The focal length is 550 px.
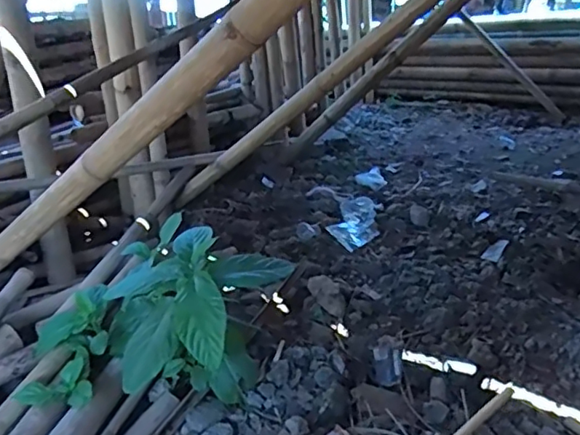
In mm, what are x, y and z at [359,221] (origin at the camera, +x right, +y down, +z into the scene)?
(274, 15, 2191)

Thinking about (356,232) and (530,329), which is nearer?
(530,329)

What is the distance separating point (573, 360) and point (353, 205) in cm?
105.3

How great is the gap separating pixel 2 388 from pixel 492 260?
5.073 ft

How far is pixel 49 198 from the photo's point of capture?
1052mm

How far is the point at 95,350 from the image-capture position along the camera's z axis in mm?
1261

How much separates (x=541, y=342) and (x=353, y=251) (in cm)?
70.0

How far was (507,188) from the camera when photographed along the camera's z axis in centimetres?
259.3

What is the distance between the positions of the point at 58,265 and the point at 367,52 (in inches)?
46.73

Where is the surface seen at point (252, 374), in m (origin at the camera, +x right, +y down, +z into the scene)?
(-0.095, 0.403, 1.420)

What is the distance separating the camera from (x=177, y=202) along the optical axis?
201.7cm

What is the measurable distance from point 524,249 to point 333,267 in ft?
2.336

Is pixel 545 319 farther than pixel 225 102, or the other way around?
pixel 225 102

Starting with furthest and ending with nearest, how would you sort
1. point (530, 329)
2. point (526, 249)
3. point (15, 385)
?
point (526, 249)
point (530, 329)
point (15, 385)

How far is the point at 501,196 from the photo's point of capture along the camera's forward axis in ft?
8.209

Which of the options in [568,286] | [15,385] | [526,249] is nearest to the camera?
[15,385]

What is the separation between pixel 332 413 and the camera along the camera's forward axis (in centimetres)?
132.3

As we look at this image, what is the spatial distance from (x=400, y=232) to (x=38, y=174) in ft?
4.299

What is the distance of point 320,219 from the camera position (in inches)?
87.67

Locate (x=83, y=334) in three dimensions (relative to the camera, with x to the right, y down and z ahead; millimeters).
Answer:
(-481, 273, 1279)

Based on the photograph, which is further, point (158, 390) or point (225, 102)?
point (225, 102)

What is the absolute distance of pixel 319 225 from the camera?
2.160 meters

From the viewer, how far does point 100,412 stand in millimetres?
1146
